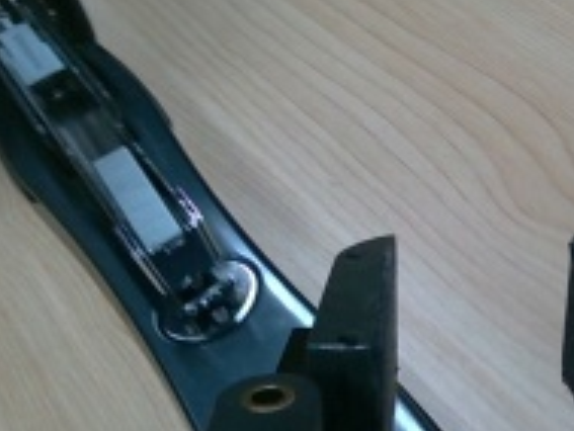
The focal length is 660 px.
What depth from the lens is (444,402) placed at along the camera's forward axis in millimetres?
168

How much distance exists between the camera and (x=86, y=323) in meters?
0.211

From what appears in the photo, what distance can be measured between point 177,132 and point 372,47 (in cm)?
8.0

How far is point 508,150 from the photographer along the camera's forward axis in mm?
214

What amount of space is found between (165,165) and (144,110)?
3.0cm

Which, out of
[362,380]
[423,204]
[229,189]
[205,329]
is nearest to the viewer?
[362,380]

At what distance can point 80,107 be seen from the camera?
0.676 ft

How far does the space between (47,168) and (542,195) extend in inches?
6.20

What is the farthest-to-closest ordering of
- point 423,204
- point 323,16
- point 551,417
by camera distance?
point 323,16 → point 423,204 → point 551,417

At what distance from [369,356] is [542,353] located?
11.5 centimetres

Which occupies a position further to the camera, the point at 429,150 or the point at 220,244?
the point at 429,150

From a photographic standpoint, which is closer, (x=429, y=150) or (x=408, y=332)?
(x=408, y=332)

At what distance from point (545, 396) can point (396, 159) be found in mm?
95

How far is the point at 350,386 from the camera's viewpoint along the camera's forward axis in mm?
75

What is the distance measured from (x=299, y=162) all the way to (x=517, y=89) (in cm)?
8.3

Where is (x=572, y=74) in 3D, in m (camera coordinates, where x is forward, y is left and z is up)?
(0.228, -0.104, 0.052)

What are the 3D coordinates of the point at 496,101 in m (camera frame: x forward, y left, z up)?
(0.228, -0.075, 0.041)

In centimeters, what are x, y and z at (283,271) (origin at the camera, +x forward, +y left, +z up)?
(20.5, 0.0, -1.7)

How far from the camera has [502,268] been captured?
18.8cm

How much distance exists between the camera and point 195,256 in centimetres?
16.9

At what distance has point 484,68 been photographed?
23.9cm

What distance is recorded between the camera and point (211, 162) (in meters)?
0.241

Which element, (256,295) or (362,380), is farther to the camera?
(256,295)
